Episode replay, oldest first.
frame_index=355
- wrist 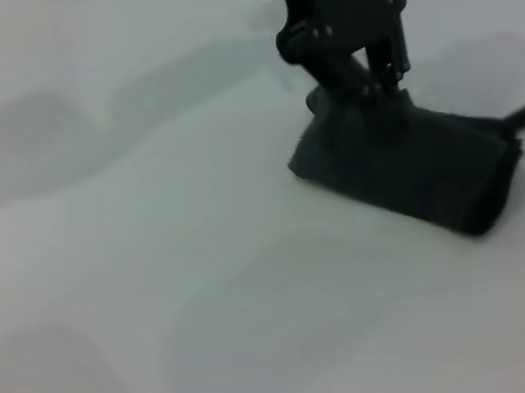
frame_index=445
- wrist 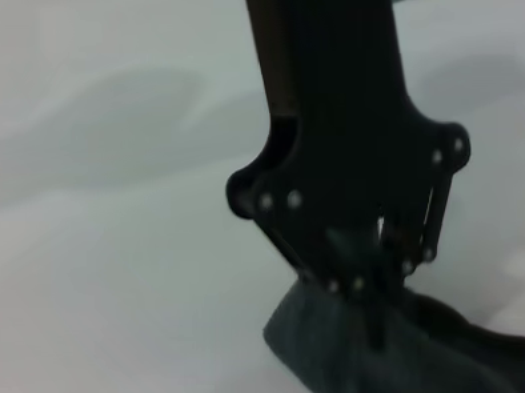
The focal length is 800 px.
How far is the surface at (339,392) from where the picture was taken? 296 mm
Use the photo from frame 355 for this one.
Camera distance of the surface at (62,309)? 401 mm
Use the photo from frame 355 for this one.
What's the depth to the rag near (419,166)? 427 mm
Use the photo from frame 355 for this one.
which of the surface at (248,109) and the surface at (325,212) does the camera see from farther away the surface at (248,109)
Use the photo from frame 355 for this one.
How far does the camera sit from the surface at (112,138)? 508 mm
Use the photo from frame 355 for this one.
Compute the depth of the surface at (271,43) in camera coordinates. 573 mm
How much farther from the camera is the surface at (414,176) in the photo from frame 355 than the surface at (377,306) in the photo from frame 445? 150 mm
